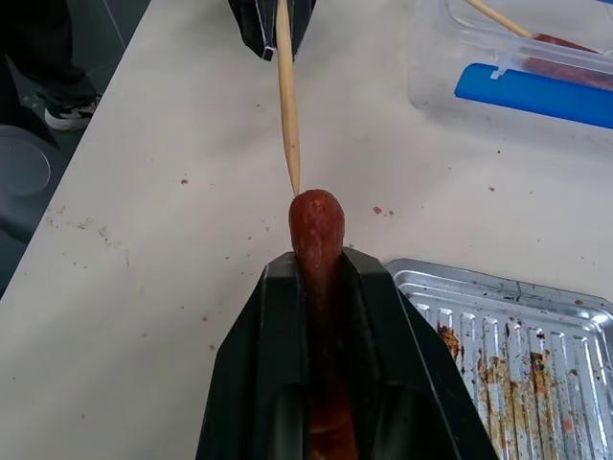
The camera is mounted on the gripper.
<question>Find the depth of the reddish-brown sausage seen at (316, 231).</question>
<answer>Estimated at 0.086 meters.</answer>
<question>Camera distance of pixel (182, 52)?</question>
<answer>The camera is 0.252 meters from pixel (182, 52).</answer>
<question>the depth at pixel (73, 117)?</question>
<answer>Somewhere near 1.047 meters.</answer>
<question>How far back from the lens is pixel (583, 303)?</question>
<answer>Roughly 0.189 meters from the viewpoint.</answer>
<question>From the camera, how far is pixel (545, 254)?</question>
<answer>Somewhere near 0.206 meters.</answer>
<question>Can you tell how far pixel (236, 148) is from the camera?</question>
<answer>I'd say 0.219 meters.</answer>
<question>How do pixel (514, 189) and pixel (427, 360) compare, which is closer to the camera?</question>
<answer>The nearer one is pixel (427, 360).</answer>
